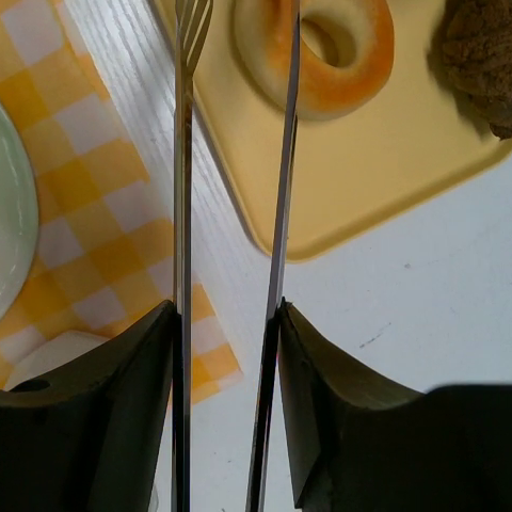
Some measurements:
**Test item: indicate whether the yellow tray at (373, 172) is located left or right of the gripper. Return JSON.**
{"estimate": "right"}

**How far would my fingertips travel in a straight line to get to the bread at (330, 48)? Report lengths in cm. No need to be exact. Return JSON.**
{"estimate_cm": 17}

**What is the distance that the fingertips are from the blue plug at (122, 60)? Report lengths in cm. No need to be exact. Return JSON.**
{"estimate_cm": null}

